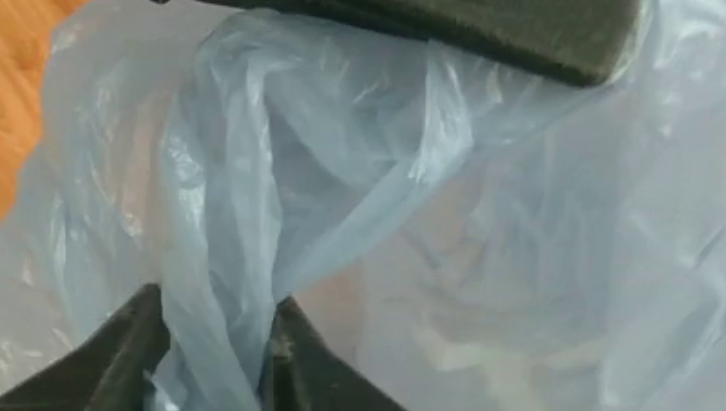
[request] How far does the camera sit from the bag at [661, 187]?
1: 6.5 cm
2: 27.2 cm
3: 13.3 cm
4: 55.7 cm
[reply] 3: 13.3 cm
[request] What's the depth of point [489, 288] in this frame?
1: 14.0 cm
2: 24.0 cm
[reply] 1: 14.0 cm
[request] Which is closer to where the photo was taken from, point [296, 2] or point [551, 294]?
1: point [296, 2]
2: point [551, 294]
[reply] 1: point [296, 2]
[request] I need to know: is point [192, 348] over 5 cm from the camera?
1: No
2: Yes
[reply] 2: Yes
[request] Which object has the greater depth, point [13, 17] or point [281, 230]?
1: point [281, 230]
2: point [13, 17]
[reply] 2: point [13, 17]
